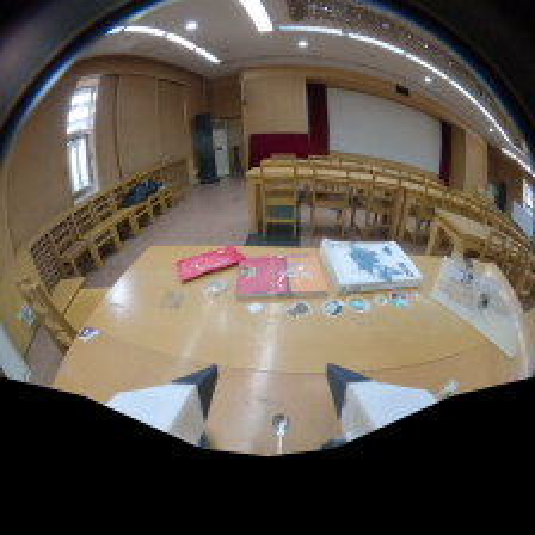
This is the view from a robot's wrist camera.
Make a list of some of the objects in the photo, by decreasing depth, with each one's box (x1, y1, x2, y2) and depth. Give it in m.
1. white projection screen: [327, 88, 442, 174], 4.808 m
2. wooden chair: [351, 174, 401, 239], 2.253 m
3. wooden chair: [260, 162, 299, 236], 2.038 m
4. wooden chair: [310, 165, 349, 236], 1.953 m
5. red packet: [177, 246, 246, 282], 0.610 m
6. red and orange book: [236, 253, 330, 299], 0.560 m
7. white box: [320, 239, 423, 294], 0.555 m
8. small sticker: [160, 291, 184, 308], 0.512 m
9. small sticker: [373, 294, 389, 306], 0.483 m
10. small sticker: [389, 291, 408, 308], 0.476 m
11. small sticker: [287, 301, 313, 318], 0.475 m
12. small sticker: [346, 299, 370, 313], 0.474 m
13. small sticker: [322, 301, 344, 318], 0.469 m
14. silver spoon: [272, 413, 289, 454], 0.265 m

